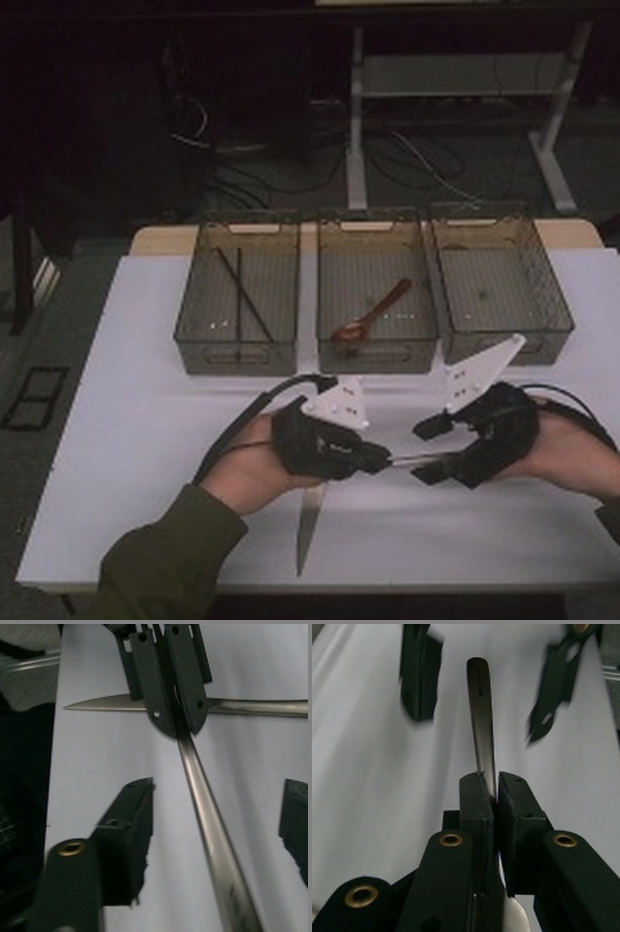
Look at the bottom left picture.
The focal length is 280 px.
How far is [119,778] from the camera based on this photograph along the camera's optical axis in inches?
7.87

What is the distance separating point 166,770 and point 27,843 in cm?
18.2

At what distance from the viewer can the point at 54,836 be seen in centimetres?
19.2

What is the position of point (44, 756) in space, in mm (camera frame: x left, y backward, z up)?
(120, -326, 23)

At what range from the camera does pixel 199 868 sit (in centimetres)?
16.3

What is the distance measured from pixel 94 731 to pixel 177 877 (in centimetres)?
12.6

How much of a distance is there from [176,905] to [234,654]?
19.8 centimetres

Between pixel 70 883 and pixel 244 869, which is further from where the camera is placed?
pixel 244 869

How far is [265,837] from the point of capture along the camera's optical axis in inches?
6.37

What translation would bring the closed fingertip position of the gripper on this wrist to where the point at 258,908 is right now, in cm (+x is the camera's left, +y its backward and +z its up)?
(-3.4, -3.7, -6.6)

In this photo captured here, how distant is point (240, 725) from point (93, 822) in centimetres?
12.3

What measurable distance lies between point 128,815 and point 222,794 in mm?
108

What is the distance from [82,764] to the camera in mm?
211

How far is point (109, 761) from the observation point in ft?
0.680

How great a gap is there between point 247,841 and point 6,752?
28.0cm

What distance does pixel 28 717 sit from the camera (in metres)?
0.345

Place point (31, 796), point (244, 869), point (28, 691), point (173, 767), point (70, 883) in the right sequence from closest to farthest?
point (70, 883) < point (244, 869) < point (173, 767) < point (31, 796) < point (28, 691)

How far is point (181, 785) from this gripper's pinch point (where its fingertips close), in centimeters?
7.8

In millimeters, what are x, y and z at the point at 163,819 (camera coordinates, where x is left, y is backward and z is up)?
(-7, -181, -27)

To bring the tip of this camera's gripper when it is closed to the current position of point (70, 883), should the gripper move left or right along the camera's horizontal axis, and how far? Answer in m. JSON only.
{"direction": "left", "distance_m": 0.042}

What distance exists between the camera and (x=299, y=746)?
0.595ft

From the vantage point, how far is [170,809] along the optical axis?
0.182 metres

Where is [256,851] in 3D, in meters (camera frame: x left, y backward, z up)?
(-0.061, -0.160, -0.044)

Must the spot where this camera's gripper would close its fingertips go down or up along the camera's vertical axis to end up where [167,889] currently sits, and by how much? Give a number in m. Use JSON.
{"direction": "down", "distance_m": 0.058}

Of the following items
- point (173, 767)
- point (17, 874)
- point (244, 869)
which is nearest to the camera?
point (244, 869)

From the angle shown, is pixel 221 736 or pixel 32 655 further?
pixel 32 655

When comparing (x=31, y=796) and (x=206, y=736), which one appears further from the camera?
(x=31, y=796)
